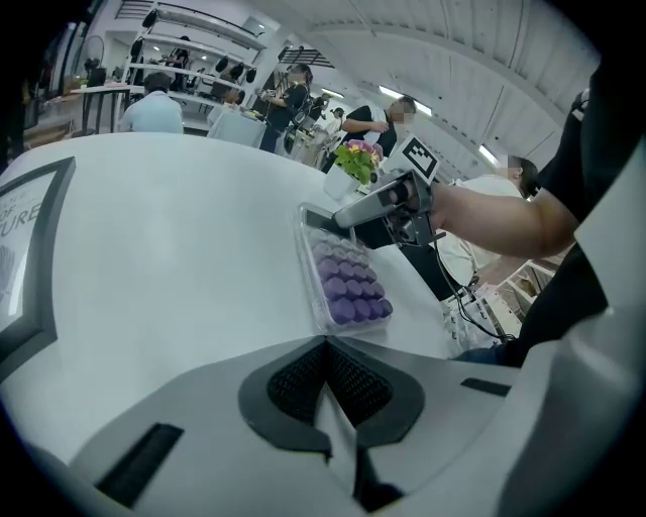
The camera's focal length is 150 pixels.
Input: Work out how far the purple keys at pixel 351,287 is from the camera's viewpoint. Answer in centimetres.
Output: About 15.6cm.
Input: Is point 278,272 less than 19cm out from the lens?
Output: Yes.
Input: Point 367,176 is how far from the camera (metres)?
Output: Point 367,176 sits about 0.292m away.
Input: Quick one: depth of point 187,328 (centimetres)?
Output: Depth: 7.2cm.
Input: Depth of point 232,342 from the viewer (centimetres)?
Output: Roughly 8.6cm.
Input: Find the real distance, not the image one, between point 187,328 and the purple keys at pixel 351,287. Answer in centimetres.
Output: Approximately 14.3cm.
